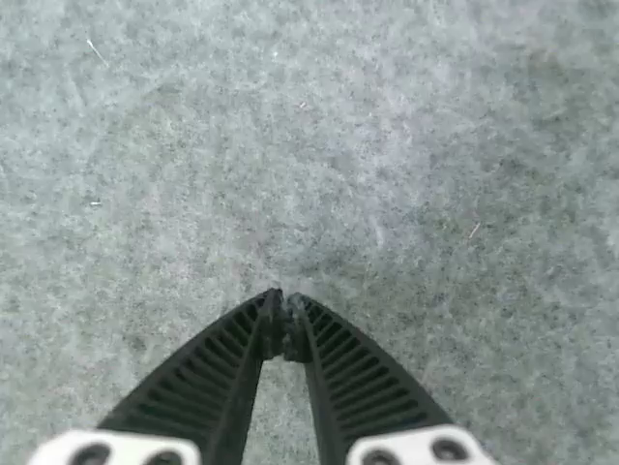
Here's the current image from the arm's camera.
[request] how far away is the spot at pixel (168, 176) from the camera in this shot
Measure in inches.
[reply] 5.7
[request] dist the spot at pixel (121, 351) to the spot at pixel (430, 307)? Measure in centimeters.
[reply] 9.8
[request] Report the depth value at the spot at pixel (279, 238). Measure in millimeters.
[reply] 140
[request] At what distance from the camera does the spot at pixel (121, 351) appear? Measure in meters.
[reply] 0.139
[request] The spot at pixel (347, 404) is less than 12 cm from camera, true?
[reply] yes
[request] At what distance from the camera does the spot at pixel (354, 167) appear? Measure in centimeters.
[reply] 14.1
